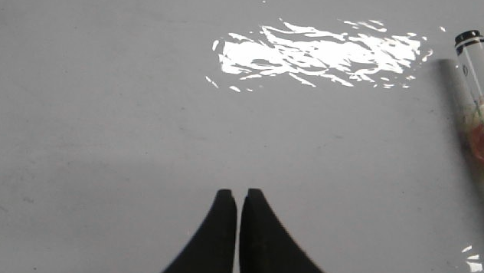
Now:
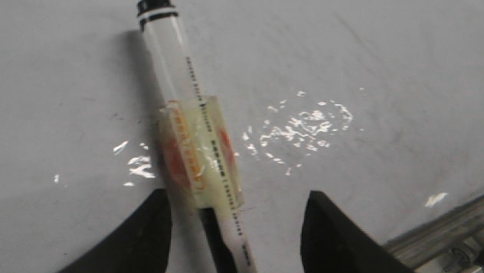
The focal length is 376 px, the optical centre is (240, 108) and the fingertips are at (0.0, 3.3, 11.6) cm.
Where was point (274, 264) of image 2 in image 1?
out of view
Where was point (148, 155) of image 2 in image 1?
[454, 141]
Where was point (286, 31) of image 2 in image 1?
out of view
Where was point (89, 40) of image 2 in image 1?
[417, 63]
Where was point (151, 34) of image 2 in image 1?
[466, 54]
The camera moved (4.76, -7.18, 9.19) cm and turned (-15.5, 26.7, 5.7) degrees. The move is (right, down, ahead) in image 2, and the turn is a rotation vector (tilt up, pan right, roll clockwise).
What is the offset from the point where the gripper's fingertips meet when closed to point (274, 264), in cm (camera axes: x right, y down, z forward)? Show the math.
Same point in image 1: out of view, so can't triangulate
Depth by eye: about 17.7 cm
Right of the camera = (x - centre x) * depth / focal length = (274 - 240) * 17.7 / 376 = 1.6 cm
Down from the camera = (y - centre y) * depth / focal length = (264 - 108) * 17.7 / 376 = 7.3 cm
From the fingertips = (right, down, depth) - fingertips = (1.6, 7.3, 17.7) - (0.0, 3.3, 11.6) = (1.6, 4.0, 6.1) cm
Between the fingers? no
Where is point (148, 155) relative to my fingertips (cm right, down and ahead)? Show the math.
Same point in image 1: (454, 141)
Lens distortion: small
Corrected for the turn = (454, 141) rotated by (15.5, -26.7, -5.7) degrees = (258, 28)
Shift in y = 28 - 155 = -127 px
Pixels from centre = 28 - 108 = -80 px
Depth = (focal length * move down - pixels from centre * move ahead) / shift = (376 * (-7.18) - (-80) * 9.19) / (-127) = (-2699.68 - (-735.2)) / (-127) = -1964.48 / (-127) = 15.5 cm
Right of the camera = (x - centre x) * depth / focal length = (148 - 240) * 15.5 / 376 = -3.8 cm
Down from the camera = (y - centre y) * depth / focal length = (155 - 108) * 15.5 / 376 = 1.9 cm
From the fingertips = (right, down, depth) - fingertips = (-3.8, 1.9, 15.5) - (0.0, 3.3, 11.6) = (-3.8, -1.4, 3.9) cm
Between the fingers? no
